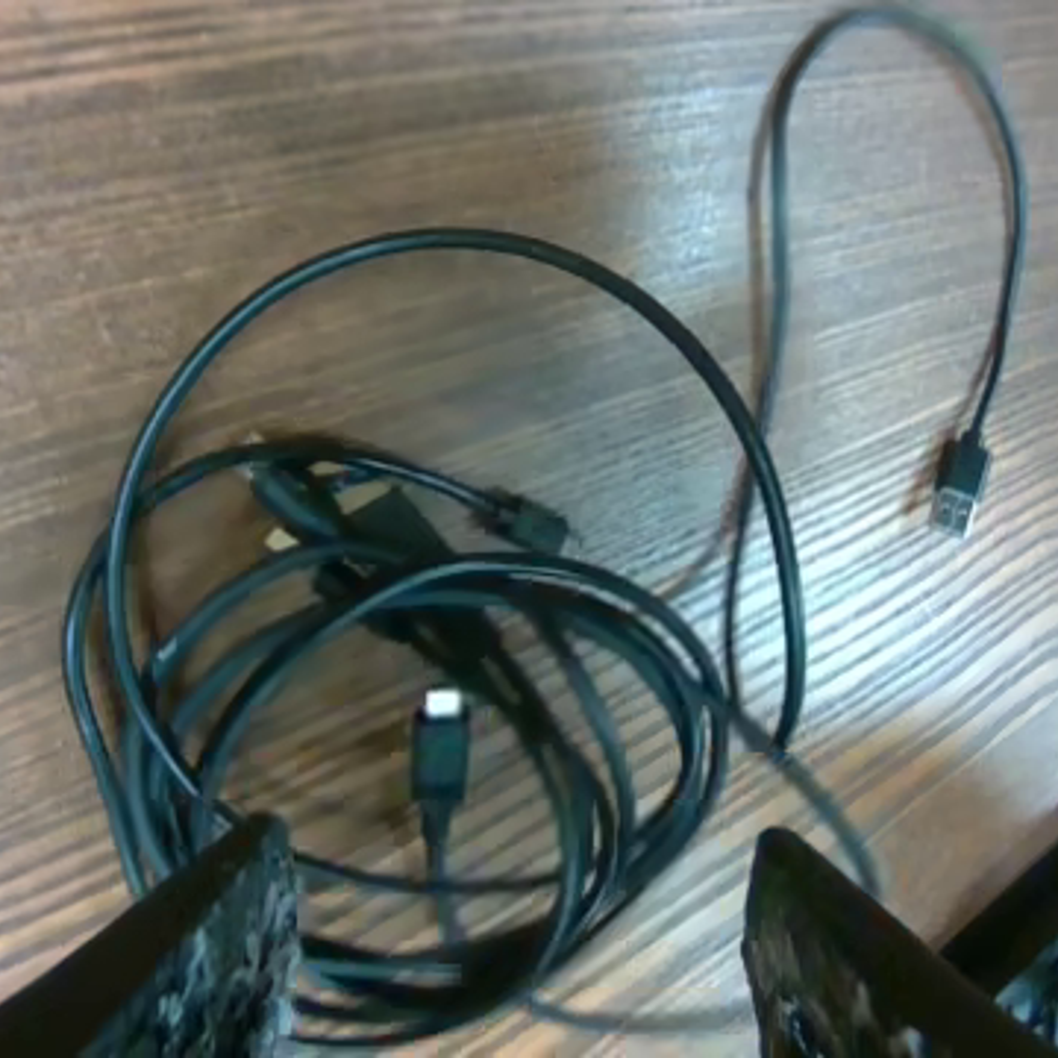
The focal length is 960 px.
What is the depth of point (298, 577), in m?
0.194
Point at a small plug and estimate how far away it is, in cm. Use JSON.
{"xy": [965, 456], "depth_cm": 30.9}
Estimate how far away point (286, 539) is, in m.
0.191
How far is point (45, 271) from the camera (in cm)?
15.6
